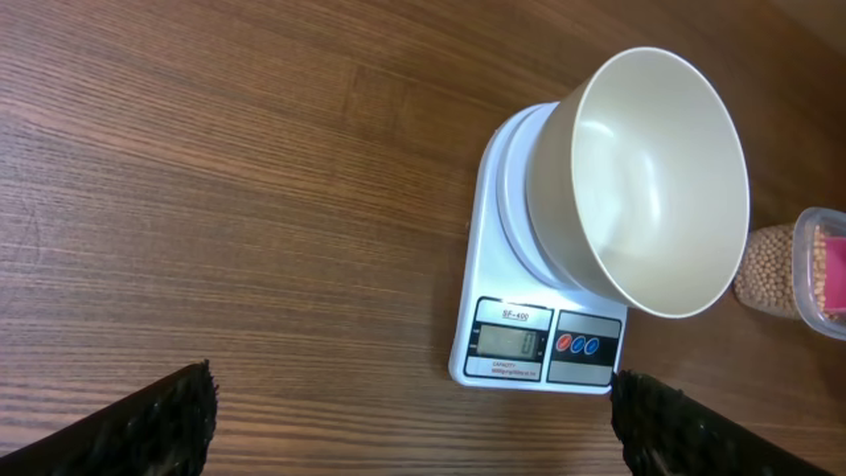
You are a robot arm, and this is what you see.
the white scale at pixel column 541, row 345 lateral position vs fingertips (mm; positive means right): 86
the empty white bowl at pixel column 656, row 179 left-right offset from the gripper axis (mm; positive means right): 181
camera range to the white scale at pixel column 541, row 345 (mm): 313
fingers to the empty white bowl at pixel column 656, row 179 forward along the gripper's axis (mm): 249
